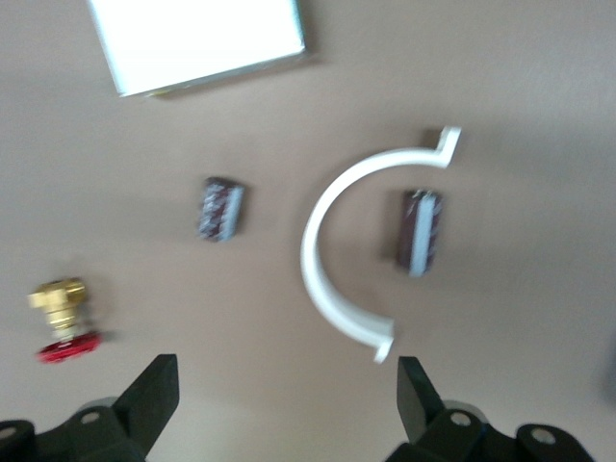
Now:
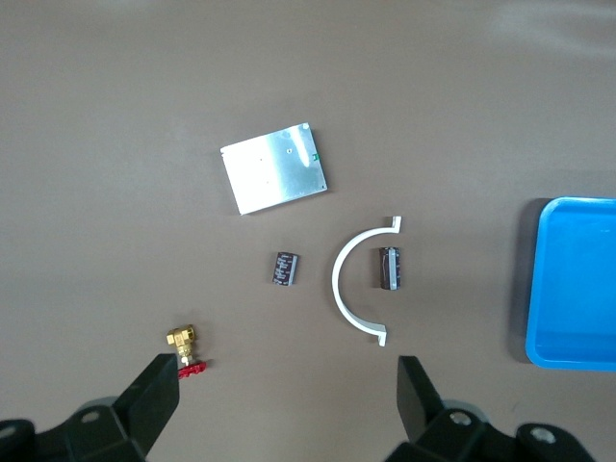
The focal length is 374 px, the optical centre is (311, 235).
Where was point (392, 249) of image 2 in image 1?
[428, 198]
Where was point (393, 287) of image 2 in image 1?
[417, 267]
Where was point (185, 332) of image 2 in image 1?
[60, 291]
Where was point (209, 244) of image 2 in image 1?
[90, 149]
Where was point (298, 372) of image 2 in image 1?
[244, 369]
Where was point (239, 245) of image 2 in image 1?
[142, 156]
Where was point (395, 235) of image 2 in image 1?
[440, 169]
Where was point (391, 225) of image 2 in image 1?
[435, 147]
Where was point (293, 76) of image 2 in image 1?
out of view
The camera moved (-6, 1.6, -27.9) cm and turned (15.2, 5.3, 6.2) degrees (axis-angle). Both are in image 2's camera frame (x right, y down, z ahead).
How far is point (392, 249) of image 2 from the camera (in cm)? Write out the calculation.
Same point in image 1: (428, 198)
Lens distortion: small
Without the rotation = (428, 198) rotated by (-15.2, -5.3, -6.2) degrees = (392, 287)
Parallax in y = 287 − 249 = 38 px
Pixels from centre = 287 − 235 = 52 px
Depth = (focal length × move down − pixels from centre × move ahead) / parallax = (374 × 1.6 − 52 × (-27.9)) / 38 = (598.4 − (-1450.8)) / 38 = 2049.2 / 38 = 53.9 cm
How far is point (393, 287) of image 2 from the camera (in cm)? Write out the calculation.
Same point in image 1: (417, 267)
Lens distortion: small
Without the rotation = (417, 267) rotated by (-15.2, -5.3, -6.2) degrees = (394, 359)
Parallax in y = 359 − 287 = 72 px
Pixels from centre = 359 − 235 = 124 px
Depth = (focal length × move down − pixels from centre × move ahead) / parallax = (374 × 1.6 − 124 × (-27.9)) / 72 = (598.4 − (-3459.6)) / 72 = 4058 / 72 = 56.4 cm
